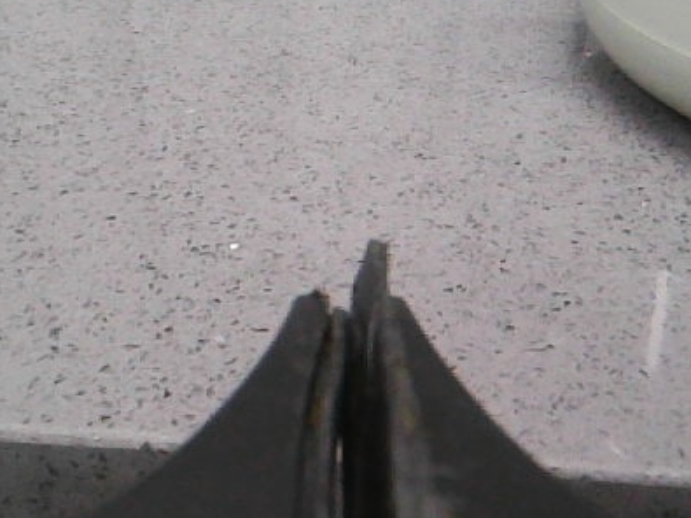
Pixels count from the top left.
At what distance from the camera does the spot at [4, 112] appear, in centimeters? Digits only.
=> 30.4
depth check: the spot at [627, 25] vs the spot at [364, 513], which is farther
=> spot at [627, 25]
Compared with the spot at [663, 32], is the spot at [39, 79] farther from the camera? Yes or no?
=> yes
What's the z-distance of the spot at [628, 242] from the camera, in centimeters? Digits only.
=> 25.3
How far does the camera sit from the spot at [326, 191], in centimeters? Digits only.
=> 27.0
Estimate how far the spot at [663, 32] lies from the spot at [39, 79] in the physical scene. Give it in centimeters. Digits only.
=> 22.9
